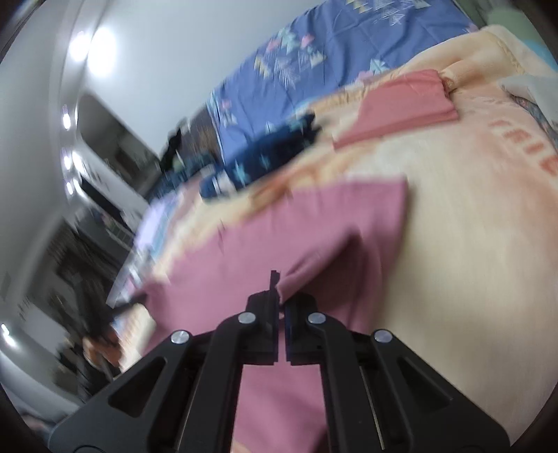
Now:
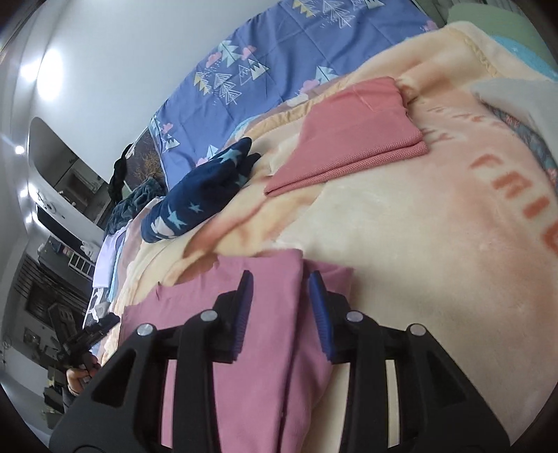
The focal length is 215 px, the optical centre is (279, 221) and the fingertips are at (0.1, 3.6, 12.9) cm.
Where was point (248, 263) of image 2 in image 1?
[322, 194]
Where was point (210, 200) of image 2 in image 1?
[280, 156]
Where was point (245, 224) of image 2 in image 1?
[315, 168]
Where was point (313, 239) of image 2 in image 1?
[375, 170]
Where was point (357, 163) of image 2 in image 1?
[406, 123]
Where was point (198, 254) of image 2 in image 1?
[269, 197]
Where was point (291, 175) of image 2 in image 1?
[355, 132]
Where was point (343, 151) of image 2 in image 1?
[396, 117]
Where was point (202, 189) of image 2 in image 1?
[273, 146]
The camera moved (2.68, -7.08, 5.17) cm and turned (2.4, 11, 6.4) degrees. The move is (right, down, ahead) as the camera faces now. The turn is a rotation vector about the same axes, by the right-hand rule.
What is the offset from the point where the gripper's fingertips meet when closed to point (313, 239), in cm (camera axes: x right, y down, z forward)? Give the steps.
Match in image 1: (375, 170)
Lens distortion: too large to triangulate
Depth ≈ 18.1 cm
Right of the camera = (x − centre x) × depth / focal length = (313 − 279) × 18.1 / 215 = 2.9 cm
Down from the camera = (y − centre y) × depth / focal length = (239 − 221) × 18.1 / 215 = 1.5 cm
Offset = (right, down, depth) − fingertips = (2.9, 1.5, 18.1) − (0.1, 3.6, 12.9) = (2.8, -2.1, 5.2) cm
Would closing now pinch that exact spot? no
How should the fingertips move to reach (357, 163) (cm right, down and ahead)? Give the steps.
Match in image 1: (406, 123)
Lens distortion: too large to triangulate
Depth ≈ 19.5 cm
Right of the camera ≈ 7.7 cm
Down from the camera ≈ -5.6 cm
Offset = (right, down, depth) − fingertips = (7.7, -5.6, 19.5) − (0.1, 3.6, 12.9) = (7.6, -9.2, 6.6) cm
Would closing now pinch that exact spot? no
